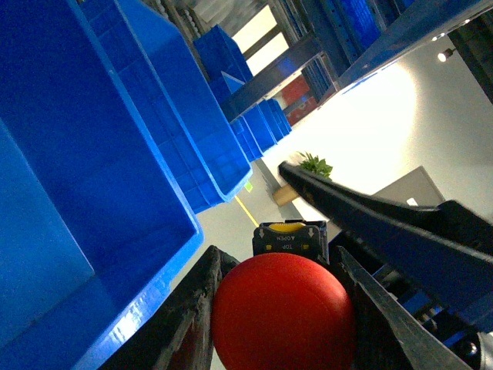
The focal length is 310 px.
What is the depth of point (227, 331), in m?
0.075
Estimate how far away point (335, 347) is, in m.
0.073
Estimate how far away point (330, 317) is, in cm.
7.4
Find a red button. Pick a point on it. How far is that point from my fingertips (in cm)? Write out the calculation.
Where the fingertips would meet: pixel (274, 252), depth: about 10.2 cm
Red button: pixel (281, 316), depth: about 7.4 cm
Ahead = object depth - fingertip depth = 7.4 - 10.2 = -2.8 cm
Right of the fingertips: about -0.1 cm
Down from the fingertips: about 1.0 cm
Distance = sqrt(ahead^2 + right^2 + down^2) = sqrt((-2.8)^2 + (-0.1)^2 + 1.0^2) = 3.0 cm
